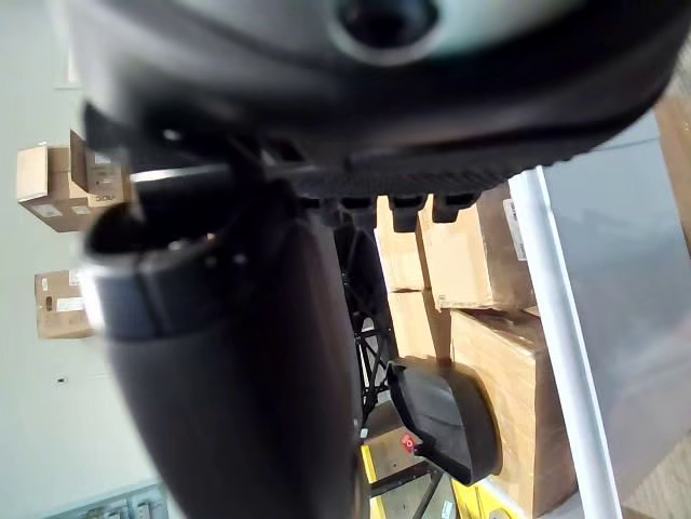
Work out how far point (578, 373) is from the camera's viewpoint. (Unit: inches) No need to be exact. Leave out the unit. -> 12
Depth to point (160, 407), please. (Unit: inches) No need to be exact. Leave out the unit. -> 2
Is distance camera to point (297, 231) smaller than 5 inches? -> Yes.
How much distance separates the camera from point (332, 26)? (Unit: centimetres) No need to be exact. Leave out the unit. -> 4
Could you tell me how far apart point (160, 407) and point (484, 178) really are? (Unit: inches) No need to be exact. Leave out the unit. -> 3
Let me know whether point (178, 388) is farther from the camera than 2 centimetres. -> Yes.
